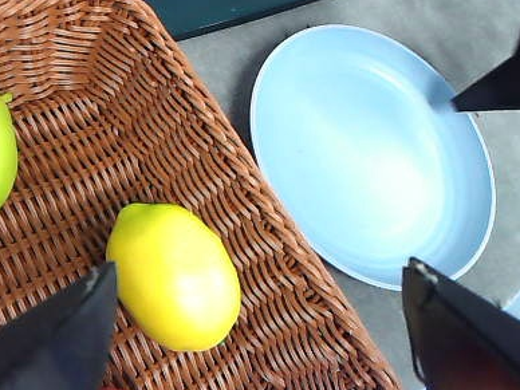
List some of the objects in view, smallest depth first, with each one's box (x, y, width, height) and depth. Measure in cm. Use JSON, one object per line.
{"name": "yellow lemon", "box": [106, 204, 135, 147], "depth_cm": 27.8}
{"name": "light blue plate", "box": [251, 25, 244, 264], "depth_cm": 45.2}

